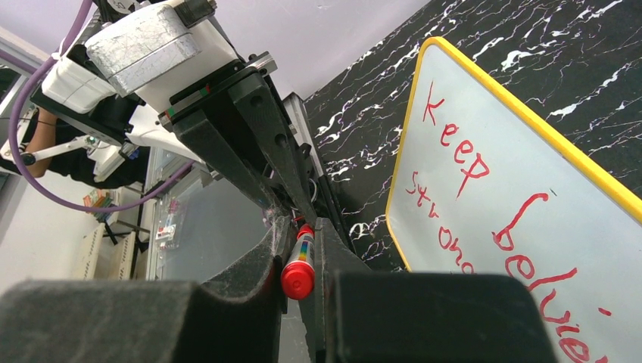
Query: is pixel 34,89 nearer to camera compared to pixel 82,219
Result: Yes
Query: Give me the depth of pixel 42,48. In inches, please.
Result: 25.7
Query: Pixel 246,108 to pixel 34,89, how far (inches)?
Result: 13.8
